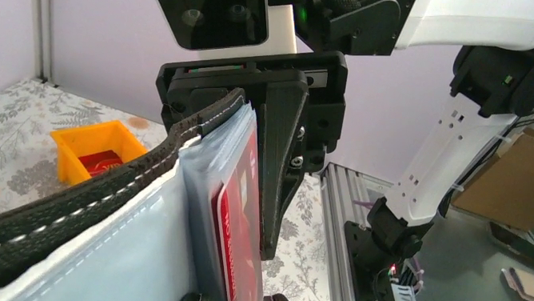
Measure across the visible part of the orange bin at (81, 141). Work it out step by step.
True span ≈ 12.9 cm
Opposite edges: (58, 158), (140, 144)
Apparent span = √((140 − 58)² + (158 − 144)²) = 83 px
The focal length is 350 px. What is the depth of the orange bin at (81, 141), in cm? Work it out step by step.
Distance from the camera = focal length × true span / apparent span = 350 × 12.9 / 83 = 54.4 cm
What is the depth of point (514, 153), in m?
0.78
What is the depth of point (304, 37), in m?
0.25
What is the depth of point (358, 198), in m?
0.80
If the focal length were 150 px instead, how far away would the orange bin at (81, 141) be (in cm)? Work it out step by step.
Distance from the camera = focal length × true span / apparent span = 150 × 12.9 / 83 = 23.3 cm
